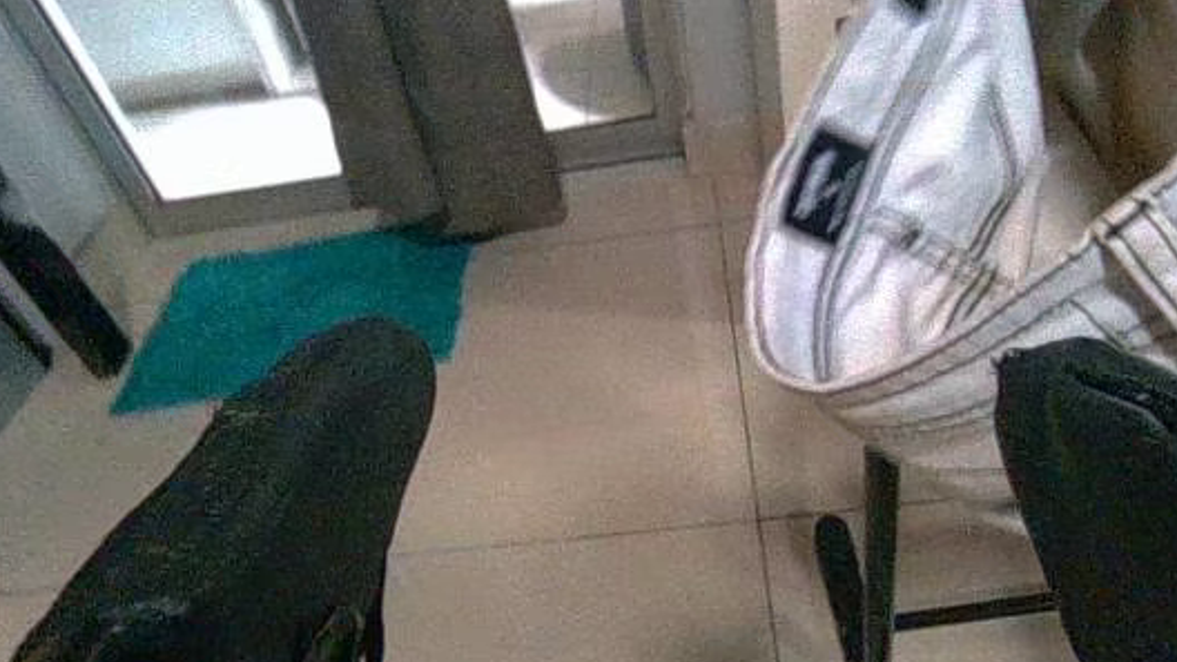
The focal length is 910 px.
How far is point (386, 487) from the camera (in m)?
0.085
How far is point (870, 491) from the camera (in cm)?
59.1
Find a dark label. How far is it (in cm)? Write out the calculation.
Pixel: (834, 163)
Endpoints: (808, 233), (844, 139)
Span in pixels = √((844 - 808)² + (233 - 139)²) = 101 px
Actual span ≈ 3.2 cm
Distance from the camera = focal length × actual span / span in pixels = 910 × 3.2 / 101 = 28.8 cm
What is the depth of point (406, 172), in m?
1.185
